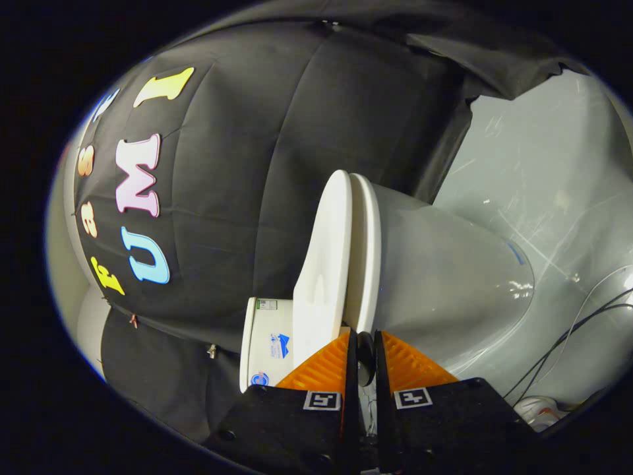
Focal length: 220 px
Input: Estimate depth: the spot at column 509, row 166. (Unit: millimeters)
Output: 416 millimeters
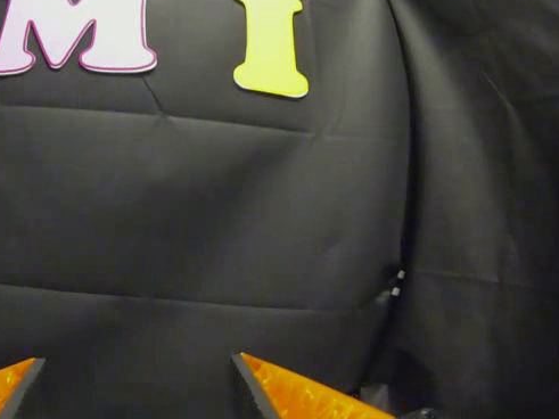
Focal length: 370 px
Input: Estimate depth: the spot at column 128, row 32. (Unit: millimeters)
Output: 631 millimeters
